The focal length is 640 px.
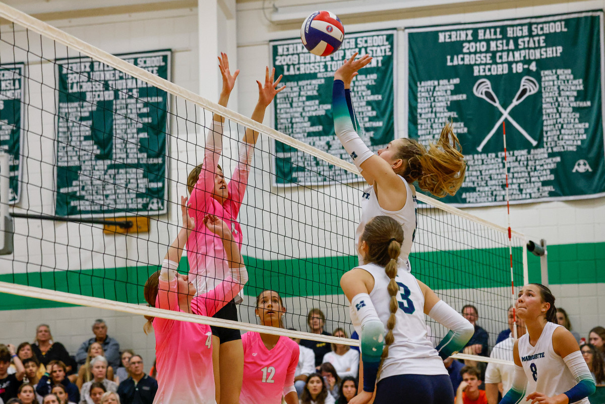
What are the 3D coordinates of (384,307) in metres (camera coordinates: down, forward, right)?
(0.52, 3.15, 0.41)

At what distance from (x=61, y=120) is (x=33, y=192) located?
1.50 meters

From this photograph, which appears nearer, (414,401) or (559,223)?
(414,401)

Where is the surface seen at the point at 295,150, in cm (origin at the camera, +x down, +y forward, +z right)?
(-90, 1109, -12)

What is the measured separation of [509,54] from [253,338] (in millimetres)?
7871

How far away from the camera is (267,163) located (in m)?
11.4

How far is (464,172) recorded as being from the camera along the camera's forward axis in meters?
4.03

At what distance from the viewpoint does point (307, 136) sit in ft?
38.0

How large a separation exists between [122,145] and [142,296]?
113 inches

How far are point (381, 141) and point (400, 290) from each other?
27.1 feet

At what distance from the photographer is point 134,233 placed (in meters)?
12.0

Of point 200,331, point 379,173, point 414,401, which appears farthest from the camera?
point 200,331

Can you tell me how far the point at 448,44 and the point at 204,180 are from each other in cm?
791

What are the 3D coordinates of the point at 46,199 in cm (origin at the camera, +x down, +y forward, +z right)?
(-5, 1218, -487)

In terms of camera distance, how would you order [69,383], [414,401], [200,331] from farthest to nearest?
[69,383], [200,331], [414,401]

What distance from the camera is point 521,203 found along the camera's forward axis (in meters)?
10.9

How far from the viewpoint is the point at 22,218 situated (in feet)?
40.2

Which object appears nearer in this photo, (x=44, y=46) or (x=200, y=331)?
(x=200, y=331)

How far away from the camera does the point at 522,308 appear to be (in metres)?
5.23

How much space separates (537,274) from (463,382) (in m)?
2.82

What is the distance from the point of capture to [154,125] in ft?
39.1

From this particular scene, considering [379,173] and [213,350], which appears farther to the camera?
[213,350]

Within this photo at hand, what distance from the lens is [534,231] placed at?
10.8m
